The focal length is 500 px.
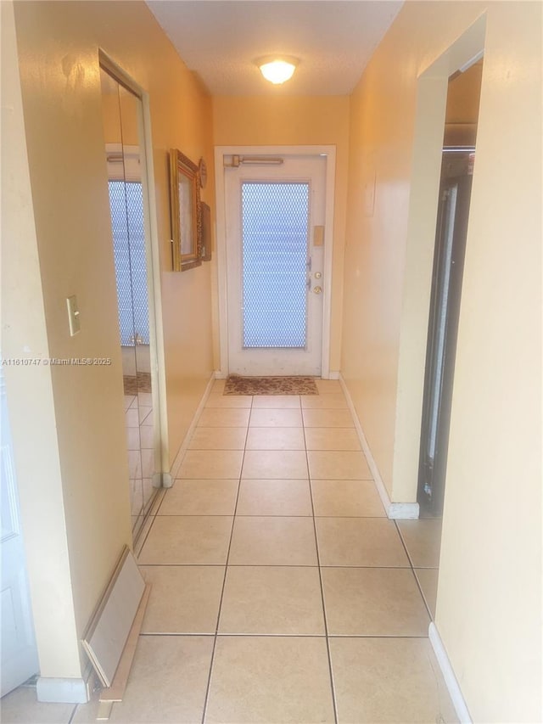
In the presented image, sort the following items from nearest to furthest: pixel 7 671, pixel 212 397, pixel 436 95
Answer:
1. pixel 7 671
2. pixel 436 95
3. pixel 212 397

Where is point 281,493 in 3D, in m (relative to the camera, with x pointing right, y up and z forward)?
(0.05, -0.70, 2.67)

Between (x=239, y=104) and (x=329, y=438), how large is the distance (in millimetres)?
2795

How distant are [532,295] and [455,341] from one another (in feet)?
4.24

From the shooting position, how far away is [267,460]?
3055 millimetres

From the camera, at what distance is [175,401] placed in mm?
2875

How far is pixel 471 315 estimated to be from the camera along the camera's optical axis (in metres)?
1.38

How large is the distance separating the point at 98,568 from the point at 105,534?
11 centimetres

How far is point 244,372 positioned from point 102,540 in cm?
311

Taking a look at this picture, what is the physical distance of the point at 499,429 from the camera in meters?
1.19

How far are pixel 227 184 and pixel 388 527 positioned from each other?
3.16m

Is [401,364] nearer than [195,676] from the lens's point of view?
No

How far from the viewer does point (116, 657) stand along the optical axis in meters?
1.60

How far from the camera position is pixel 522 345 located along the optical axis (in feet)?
3.53

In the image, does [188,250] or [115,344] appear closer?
[115,344]

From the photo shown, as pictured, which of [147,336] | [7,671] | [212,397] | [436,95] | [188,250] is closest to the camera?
[7,671]

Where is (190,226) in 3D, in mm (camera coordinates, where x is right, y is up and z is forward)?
(-526, 881, 3240)

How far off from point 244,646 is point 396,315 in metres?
1.52

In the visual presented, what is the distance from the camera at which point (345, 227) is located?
14.1 feet

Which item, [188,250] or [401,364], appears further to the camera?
[188,250]

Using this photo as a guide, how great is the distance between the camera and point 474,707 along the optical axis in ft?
4.31

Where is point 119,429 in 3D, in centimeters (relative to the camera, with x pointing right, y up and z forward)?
(-57, -25, 185)

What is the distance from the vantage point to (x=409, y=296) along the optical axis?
2225 millimetres
